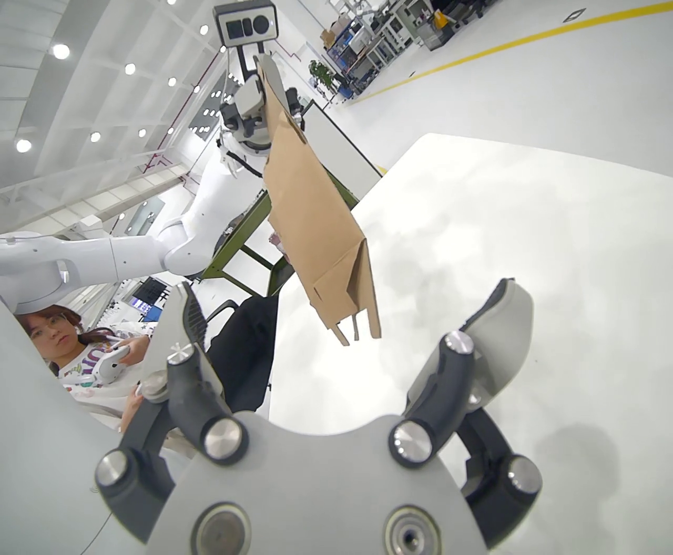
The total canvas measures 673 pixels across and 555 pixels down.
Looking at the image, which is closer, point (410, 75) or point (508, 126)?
point (508, 126)

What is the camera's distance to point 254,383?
0.804m

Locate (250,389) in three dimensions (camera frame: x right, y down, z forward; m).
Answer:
(-0.261, 0.413, 0.803)

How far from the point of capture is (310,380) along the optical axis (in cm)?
42.0

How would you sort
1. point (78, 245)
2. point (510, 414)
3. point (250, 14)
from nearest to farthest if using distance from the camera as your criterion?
point (510, 414)
point (250, 14)
point (78, 245)

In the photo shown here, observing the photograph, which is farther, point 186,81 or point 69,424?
point 186,81

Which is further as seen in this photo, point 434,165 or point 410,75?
point 410,75

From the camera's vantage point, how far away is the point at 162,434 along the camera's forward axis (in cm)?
7.3

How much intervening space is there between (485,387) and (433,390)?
0.025m

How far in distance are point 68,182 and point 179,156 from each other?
233.6 centimetres

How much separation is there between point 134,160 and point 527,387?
7201 mm

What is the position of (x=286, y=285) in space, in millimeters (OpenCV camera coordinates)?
(-131, 64, 752)

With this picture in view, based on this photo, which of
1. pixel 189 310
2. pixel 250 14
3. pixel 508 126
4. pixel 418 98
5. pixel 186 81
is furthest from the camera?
pixel 186 81

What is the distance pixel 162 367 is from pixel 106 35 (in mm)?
5719

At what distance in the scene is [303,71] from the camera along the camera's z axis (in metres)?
5.190

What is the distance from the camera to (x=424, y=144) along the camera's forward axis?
570 mm

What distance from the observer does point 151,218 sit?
17.215ft

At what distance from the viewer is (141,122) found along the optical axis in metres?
5.014

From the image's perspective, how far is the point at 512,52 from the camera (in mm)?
1708

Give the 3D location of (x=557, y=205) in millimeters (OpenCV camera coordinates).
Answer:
(240, -61, 249)

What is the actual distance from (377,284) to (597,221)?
0.918ft

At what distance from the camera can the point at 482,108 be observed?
1.634 metres

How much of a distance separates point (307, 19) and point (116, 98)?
145.48 inches
